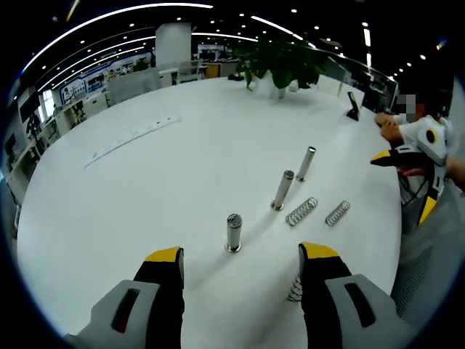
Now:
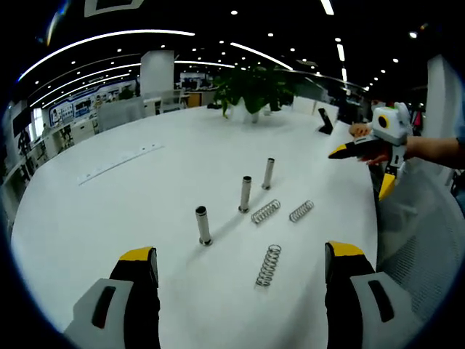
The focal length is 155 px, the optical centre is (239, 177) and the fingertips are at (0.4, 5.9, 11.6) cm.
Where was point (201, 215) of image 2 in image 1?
[234, 228]
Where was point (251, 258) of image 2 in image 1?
[285, 269]
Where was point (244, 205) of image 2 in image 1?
[279, 201]
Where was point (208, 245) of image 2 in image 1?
[235, 252]
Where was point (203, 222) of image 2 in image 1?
[234, 233]
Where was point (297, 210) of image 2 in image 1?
[333, 212]
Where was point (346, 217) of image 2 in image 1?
[378, 224]
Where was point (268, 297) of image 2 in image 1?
[298, 313]
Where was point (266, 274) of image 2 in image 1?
[298, 289]
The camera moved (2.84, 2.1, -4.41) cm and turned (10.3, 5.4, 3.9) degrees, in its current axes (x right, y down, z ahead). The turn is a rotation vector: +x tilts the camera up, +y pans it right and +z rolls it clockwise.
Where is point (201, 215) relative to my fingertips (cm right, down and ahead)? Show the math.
Same point in image 1: (234, 228)
Lens distortion: small
With the camera's turn undone = (234, 228) rotated by (-10.3, -5.4, -3.9) degrees = (223, 262)
Parallax in y = 262 - 215 = 47 px
Pixels from centre = 262 - 177 = 85 px
Depth = (focal length × move down - pixels from centre × move ahead) / parallax = (155 × 2.1 - 85 × (-4.41)) / 47 = (325.5 - (-374.85)) / 47 = 700.35 / 47 = 14.9 cm
Right of the camera ≈ -3.8 cm
Down from the camera ≈ 3.8 cm
Offset = (right, down, depth) - fingertips = (-3.8, 3.8, 14.9) - (0.4, 5.9, 11.6) = (-4.2, -2.1, 3.3) cm
Between the fingers? no
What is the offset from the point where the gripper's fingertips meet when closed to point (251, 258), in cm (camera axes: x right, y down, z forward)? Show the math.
Same point in image 1: (285, 269)
Lens distortion: too large to triangulate
Estimated depth ≈ 16.8 cm
Right of the camera ≈ 1.5 cm
Down from the camera ≈ 9.8 cm
Offset = (right, down, depth) - fingertips = (1.5, 9.8, 16.8) - (0.4, 5.9, 11.6) = (1.1, 3.9, 5.2) cm
Between the fingers? no
